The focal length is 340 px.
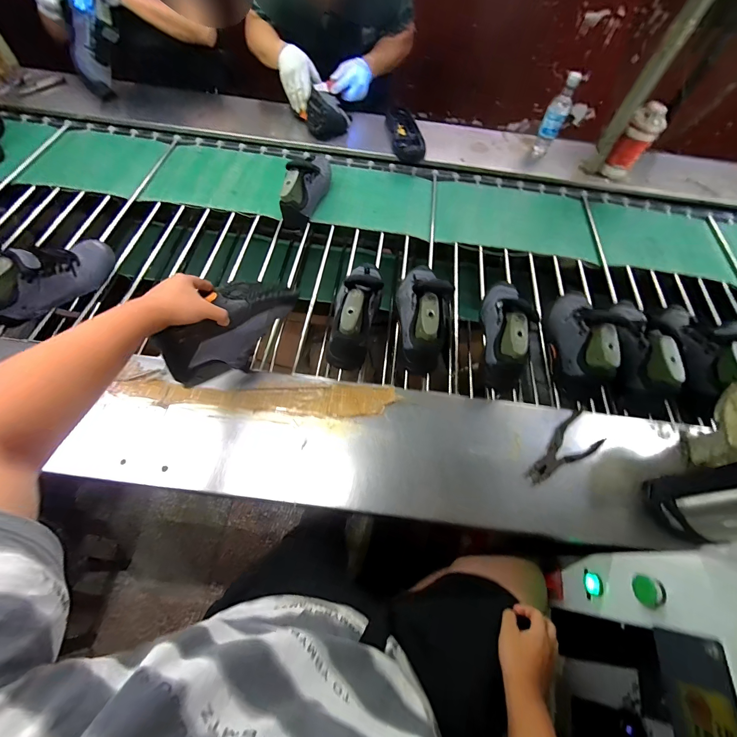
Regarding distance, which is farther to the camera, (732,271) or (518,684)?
(732,271)

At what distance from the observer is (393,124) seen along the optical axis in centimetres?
121.8

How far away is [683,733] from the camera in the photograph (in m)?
0.419

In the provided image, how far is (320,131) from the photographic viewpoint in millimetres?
1126

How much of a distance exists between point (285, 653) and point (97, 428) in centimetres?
53.6

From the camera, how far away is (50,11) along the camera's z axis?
109.8 cm

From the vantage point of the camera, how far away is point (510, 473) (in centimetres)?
62.6

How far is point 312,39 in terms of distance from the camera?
4.336 ft

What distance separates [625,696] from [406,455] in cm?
69.7

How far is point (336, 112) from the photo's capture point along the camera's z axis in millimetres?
1115

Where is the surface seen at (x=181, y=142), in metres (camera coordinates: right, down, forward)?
(-0.651, -0.788, 1.186)

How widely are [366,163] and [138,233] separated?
2.455 ft

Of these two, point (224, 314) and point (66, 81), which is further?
point (66, 81)

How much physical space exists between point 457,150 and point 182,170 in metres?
0.915

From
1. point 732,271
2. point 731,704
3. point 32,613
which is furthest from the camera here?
point 732,271

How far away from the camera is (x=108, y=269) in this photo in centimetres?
85.0

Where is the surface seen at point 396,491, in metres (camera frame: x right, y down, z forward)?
(0.049, 0.213, 0.588)

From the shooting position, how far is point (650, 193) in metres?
1.178

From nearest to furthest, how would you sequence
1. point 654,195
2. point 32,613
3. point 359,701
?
1. point 32,613
2. point 359,701
3. point 654,195

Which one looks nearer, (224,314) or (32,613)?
(32,613)

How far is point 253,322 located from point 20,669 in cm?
47.6

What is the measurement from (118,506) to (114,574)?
0.220 meters

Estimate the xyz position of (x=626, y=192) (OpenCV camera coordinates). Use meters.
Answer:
(0.895, -0.608, 1.178)
